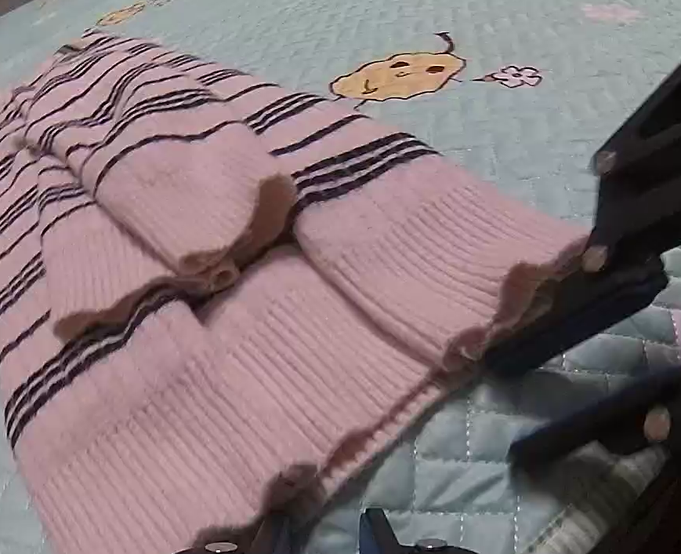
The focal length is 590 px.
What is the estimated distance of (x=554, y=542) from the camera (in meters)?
0.137

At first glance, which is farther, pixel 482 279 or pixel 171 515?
pixel 482 279

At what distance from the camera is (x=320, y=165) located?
0.798 ft

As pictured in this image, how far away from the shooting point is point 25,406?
0.185 meters

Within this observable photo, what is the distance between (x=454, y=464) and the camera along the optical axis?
6.27 inches

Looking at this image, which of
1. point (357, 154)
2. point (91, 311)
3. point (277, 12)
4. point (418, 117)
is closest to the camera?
point (91, 311)

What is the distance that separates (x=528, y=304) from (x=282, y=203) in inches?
3.82

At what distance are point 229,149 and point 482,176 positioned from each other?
0.374 feet

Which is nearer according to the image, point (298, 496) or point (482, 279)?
point (298, 496)

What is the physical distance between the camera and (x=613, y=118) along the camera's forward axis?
0.952 feet

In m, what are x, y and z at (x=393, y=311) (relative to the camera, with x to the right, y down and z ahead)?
(0.017, 0.011, 0.189)

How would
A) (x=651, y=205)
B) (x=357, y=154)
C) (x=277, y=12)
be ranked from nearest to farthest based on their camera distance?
1. (x=651, y=205)
2. (x=357, y=154)
3. (x=277, y=12)

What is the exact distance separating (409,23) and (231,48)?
153mm

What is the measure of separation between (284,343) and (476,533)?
0.089 metres

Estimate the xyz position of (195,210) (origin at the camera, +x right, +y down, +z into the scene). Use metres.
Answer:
(-0.056, -0.027, 0.221)

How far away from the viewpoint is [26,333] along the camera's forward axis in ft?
0.721

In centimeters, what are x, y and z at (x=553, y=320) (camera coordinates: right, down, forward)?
(5.9, 1.1, 15.5)

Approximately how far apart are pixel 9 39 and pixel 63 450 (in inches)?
41.34

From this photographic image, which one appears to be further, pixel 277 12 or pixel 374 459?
pixel 277 12

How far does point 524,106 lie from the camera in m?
0.310

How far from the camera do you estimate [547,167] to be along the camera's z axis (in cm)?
26.0

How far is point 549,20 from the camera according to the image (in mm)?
415

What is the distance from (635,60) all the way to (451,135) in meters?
0.172
